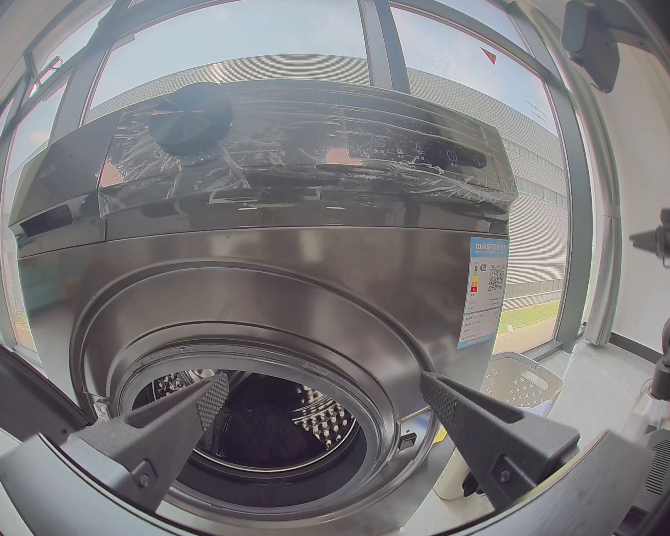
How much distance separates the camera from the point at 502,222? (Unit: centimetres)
around 16.1 centimetres
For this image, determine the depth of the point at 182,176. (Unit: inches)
around 4.0 inches
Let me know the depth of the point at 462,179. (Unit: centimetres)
around 14.5 centimetres
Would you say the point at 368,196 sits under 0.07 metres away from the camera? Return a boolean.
false
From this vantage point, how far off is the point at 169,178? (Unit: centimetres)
around 10.0 centimetres
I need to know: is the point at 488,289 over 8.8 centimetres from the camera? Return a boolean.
true
